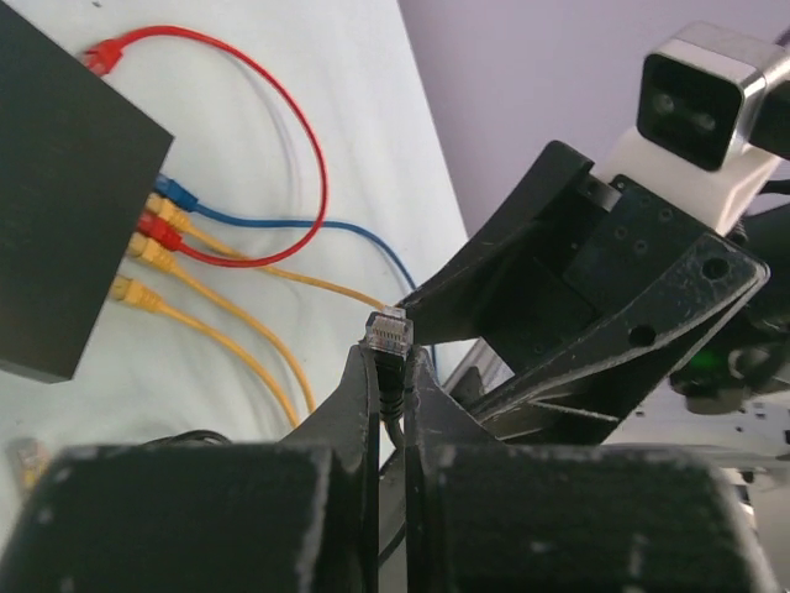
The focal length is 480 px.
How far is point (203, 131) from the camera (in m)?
0.348
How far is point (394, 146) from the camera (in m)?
0.602
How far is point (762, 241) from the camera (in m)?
0.220
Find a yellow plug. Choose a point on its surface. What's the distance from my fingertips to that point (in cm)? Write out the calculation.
Where the fingertips would meet: at (393, 357), depth: about 14.9 cm
Yellow plug: at (157, 204), depth: about 28.9 cm
Ahead = object depth - fingertip depth = 28.9 - 14.9 = 14.0 cm
Right of the fingertips: about -14.4 cm
Down from the fingertips: about -7.5 cm
Total distance = sqrt(ahead^2 + right^2 + down^2) = sqrt(14.0^2 + (-14.4)^2 + (-7.5)^2) = 21.4 cm
